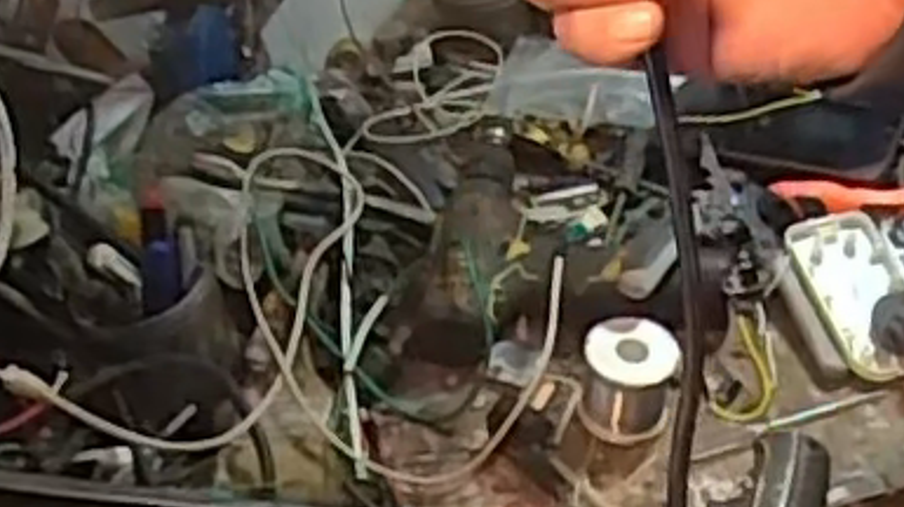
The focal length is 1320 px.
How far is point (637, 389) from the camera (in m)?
0.73
